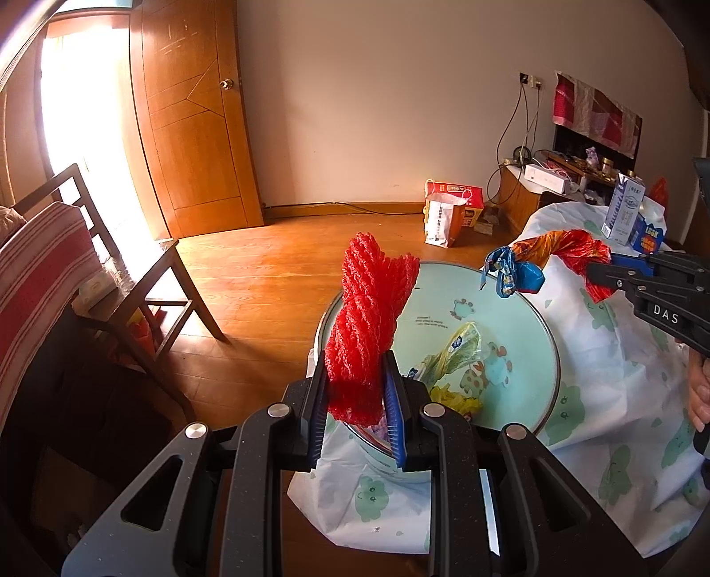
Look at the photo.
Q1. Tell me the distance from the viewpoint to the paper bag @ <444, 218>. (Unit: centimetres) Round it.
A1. Approximately 134 centimeters.

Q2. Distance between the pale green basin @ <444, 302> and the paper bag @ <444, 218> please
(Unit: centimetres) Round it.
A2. Approximately 114 centimeters.

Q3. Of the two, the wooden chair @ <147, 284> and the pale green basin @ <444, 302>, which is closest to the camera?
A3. The pale green basin.

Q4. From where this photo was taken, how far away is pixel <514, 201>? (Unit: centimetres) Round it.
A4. Approximately 140 centimeters.

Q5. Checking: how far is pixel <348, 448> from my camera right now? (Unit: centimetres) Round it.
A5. Approximately 35 centimeters.

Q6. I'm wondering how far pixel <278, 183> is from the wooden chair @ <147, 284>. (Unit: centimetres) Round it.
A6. Approximately 123 centimeters.

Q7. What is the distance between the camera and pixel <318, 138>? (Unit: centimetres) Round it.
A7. Approximately 145 centimeters.

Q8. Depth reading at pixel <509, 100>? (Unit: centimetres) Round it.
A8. Approximately 118 centimeters.

